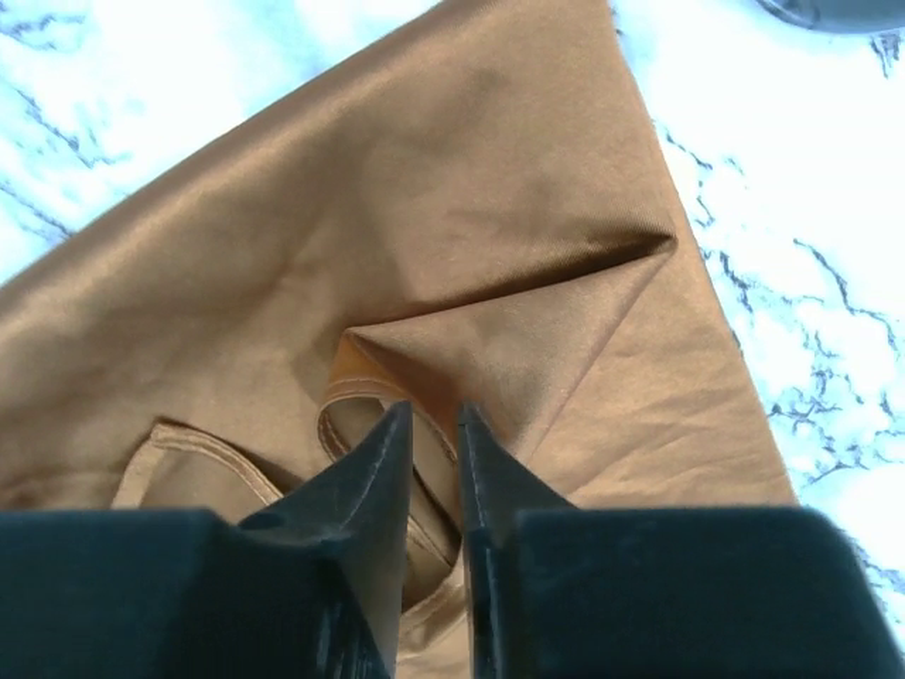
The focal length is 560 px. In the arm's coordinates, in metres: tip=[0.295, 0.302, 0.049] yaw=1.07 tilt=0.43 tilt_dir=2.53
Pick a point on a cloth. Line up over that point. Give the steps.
Cloth: pixel (444, 227)
Where the gripper would land: (432, 376)
Offset right in the image ≈ 0.005 m
Offset up in the image ≈ 0.044 m
Image right, in the arm's axes = (cos(yaw), sin(yaw)) = (cos(1.07), sin(1.07)) = (0.480, 0.877)
Image up, in the arm's axes = (-sin(yaw), cos(yaw)) = (-0.877, 0.480)
Move = offset right * image right + offset up * image up = 0.005 * (0.480, 0.877) + 0.044 * (-0.877, 0.480) = (-0.036, 0.026) m
Target = tip + move = (0.295, 0.302) + (-0.036, 0.026) = (0.259, 0.328) m
Distance to move = sqrt((-0.036)^2 + 0.026^2) = 0.044 m
Lined up to begin with (within 0.02 m)? 0.044 >= 0.02, so no
